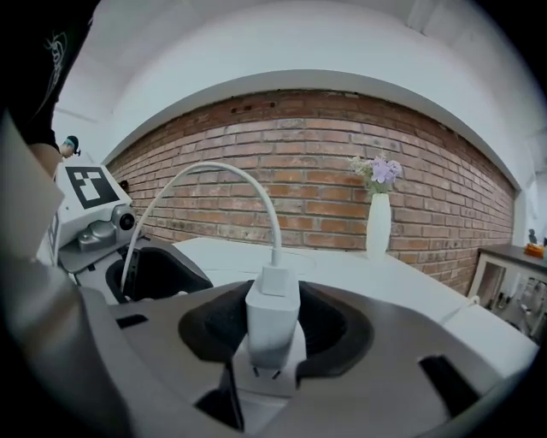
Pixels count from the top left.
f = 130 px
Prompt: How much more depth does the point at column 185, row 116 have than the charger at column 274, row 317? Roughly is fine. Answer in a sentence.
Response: The point at column 185, row 116 is more remote from the camera than the charger at column 274, row 317 by 52 centimeters.

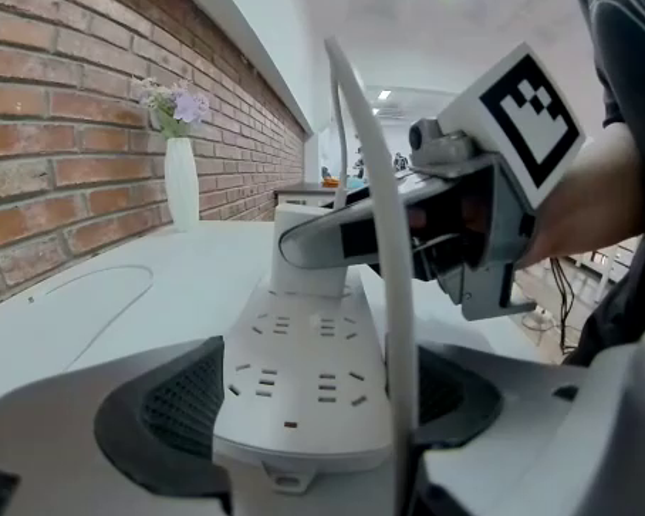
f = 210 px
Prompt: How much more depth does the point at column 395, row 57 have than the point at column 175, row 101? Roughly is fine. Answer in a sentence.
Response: The point at column 395, row 57 is more remote from the camera than the point at column 175, row 101 by 183 centimeters.

